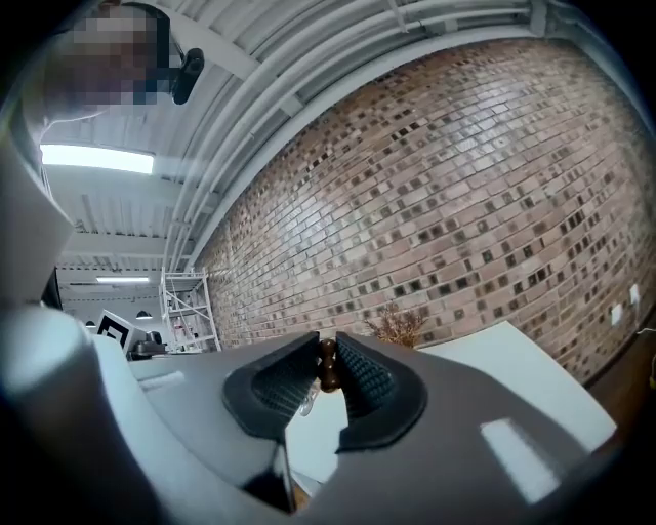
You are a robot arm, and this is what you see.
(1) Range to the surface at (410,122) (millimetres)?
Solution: 622
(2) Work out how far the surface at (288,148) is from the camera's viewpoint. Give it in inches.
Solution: 43.1
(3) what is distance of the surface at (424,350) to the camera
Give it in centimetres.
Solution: 55.6
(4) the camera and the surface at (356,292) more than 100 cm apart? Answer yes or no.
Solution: No.
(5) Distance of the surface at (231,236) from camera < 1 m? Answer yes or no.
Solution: No.
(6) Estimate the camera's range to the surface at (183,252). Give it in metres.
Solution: 2.451
